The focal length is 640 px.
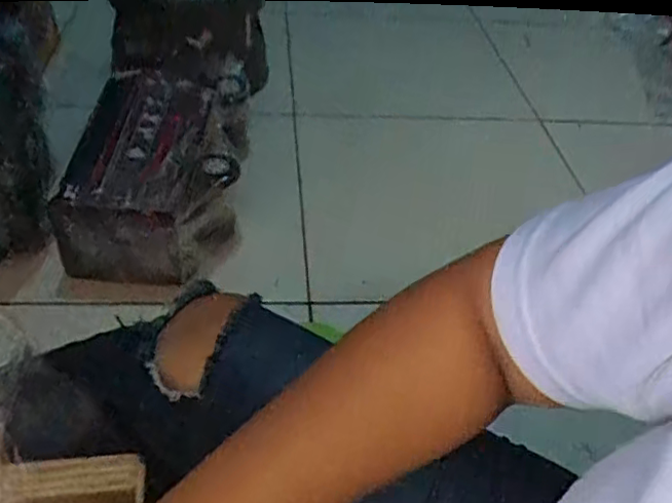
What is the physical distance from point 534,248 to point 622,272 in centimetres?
4.3

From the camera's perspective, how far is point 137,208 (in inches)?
25.08

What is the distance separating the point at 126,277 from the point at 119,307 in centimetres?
3.3

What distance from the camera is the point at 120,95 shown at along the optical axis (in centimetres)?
73.8

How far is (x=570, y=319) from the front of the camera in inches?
10.00

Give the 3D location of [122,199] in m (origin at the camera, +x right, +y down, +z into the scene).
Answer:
(-0.214, -0.052, 0.639)

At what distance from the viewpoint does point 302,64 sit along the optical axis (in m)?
1.017

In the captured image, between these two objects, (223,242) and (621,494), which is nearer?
(621,494)

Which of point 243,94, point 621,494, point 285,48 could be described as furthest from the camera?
point 285,48

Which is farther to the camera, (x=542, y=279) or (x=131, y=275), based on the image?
(x=131, y=275)

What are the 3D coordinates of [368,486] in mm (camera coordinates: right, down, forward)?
(16, 113, 307)

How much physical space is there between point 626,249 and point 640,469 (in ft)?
0.272

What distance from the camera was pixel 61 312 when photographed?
2.187ft

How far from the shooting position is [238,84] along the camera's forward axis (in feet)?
2.708

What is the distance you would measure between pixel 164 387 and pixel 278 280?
674 mm

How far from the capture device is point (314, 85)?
100.1 centimetres

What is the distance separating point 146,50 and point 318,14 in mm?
249

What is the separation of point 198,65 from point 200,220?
0.726 ft

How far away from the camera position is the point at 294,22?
3.300ft

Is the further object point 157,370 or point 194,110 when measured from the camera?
point 194,110

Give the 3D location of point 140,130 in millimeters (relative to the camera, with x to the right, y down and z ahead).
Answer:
(-217, -134, 708)

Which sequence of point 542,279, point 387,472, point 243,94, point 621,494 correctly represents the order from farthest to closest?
point 243,94 → point 387,472 → point 542,279 → point 621,494

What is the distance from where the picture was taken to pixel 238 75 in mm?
823
